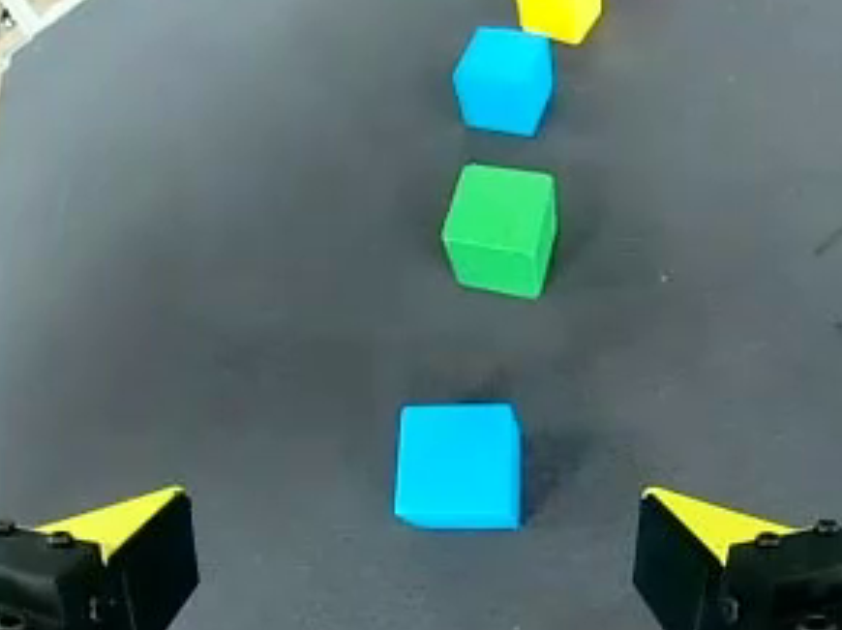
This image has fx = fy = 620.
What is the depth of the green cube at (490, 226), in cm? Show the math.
Real span ~ 3.3 cm
Opposite edges: (447, 219), (553, 238)
Span in pixels = sqrt((553 - 447)**2 + (238 - 219)**2) = 108 px
Depth = focal length * real span / span in pixels = 620 * 3.3 / 108 = 18.9 cm
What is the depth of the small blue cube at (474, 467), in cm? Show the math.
Real span ~ 3.1 cm
Opposite edges: (399, 467), (521, 467)
Span in pixels = 521 - 399 = 122 px
Depth = focal length * real span / span in pixels = 620 * 3.1 / 122 = 15.8 cm
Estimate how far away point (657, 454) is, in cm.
17.0
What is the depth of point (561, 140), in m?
0.235
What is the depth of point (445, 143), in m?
0.247
